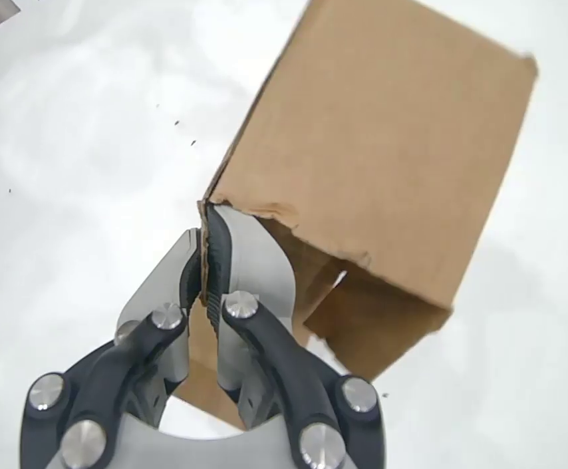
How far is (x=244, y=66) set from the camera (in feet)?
0.791

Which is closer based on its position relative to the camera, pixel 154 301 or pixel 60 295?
pixel 154 301

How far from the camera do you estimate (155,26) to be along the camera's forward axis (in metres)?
0.253

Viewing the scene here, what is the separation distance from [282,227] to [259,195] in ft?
0.041

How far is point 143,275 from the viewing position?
0.753 ft

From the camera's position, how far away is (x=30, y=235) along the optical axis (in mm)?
242

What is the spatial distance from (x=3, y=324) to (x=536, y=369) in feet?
1.278

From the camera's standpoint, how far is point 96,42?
0.257m

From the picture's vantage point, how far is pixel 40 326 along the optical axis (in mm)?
232

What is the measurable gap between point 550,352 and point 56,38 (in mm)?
456

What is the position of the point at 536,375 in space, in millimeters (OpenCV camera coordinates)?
(141, 79, 199)

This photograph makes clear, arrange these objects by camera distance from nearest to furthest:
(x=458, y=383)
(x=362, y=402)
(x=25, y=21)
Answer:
(x=362, y=402)
(x=458, y=383)
(x=25, y=21)

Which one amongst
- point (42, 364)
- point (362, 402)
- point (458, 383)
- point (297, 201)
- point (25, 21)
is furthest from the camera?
point (25, 21)

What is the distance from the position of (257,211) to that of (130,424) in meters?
0.065

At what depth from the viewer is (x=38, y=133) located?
253mm

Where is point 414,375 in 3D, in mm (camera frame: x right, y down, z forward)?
(76, 84, 205)

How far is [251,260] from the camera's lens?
0.095 m

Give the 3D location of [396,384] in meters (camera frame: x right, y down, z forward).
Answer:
(0.066, 0.090, 0.205)

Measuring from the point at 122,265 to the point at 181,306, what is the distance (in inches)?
6.82

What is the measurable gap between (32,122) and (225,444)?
0.334 m

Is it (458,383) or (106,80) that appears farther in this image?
(106,80)

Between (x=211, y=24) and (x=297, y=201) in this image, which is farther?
(x=211, y=24)

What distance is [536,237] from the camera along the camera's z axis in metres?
0.208
